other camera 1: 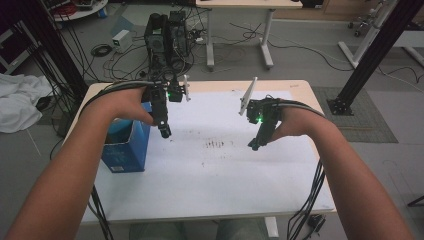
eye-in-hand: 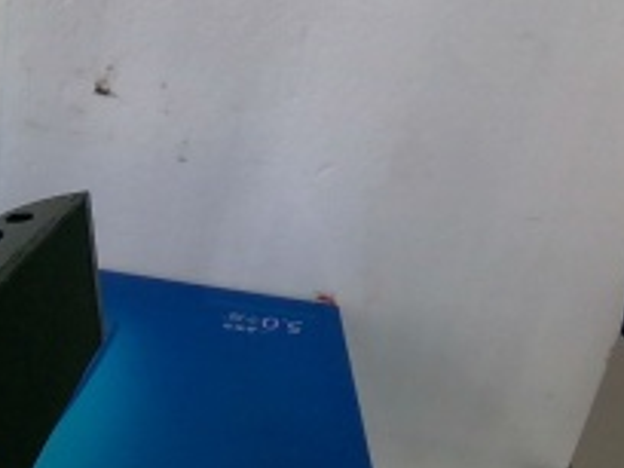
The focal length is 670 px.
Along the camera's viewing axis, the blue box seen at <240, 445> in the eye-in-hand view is 20 cm out.
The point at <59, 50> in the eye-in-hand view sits 27 cm from the camera.
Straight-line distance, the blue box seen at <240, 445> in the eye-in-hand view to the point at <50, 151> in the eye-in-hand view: 15 cm.
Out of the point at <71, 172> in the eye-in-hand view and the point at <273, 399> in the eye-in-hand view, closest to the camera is the point at <273, 399> in the eye-in-hand view.
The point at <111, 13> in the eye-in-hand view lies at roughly 26 cm from the camera.
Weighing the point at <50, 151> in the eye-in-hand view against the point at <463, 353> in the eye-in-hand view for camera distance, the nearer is the point at <50, 151> in the eye-in-hand view.
